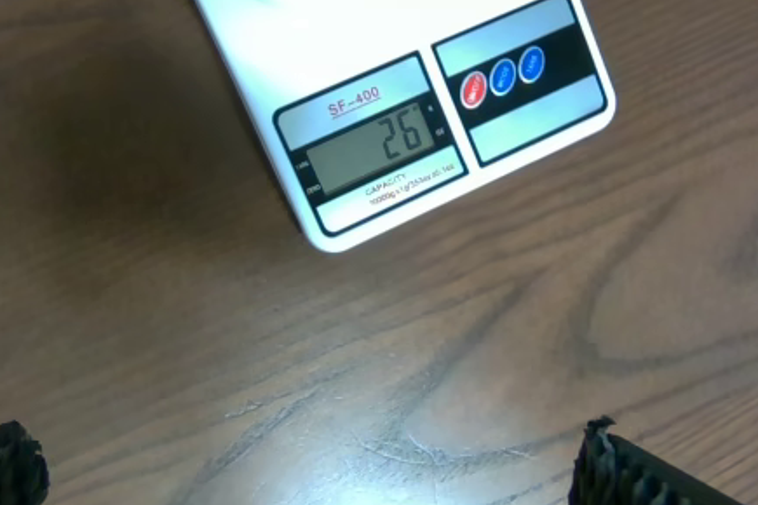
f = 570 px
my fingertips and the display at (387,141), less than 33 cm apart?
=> Yes.
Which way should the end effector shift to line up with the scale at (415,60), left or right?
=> For the scale at (415,60), it's right.
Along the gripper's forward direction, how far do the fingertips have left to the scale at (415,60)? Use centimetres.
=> Roughly 17.6 cm.
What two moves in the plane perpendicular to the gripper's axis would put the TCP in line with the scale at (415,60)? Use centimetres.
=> The gripper should go 4.3 cm to the right and 4.6 cm up.
